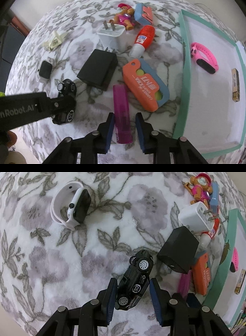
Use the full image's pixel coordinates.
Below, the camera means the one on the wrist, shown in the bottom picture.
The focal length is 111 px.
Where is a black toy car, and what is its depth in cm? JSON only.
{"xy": [135, 280], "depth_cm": 11.0}
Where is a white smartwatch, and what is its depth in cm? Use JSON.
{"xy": [73, 204], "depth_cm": 9.1}
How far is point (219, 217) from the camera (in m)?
0.186
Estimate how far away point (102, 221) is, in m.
0.130
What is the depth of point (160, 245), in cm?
14.9
